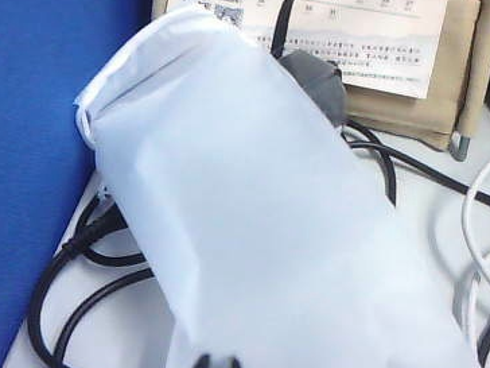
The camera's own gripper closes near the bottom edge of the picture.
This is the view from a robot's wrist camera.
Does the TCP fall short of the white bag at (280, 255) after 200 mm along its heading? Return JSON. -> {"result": false}
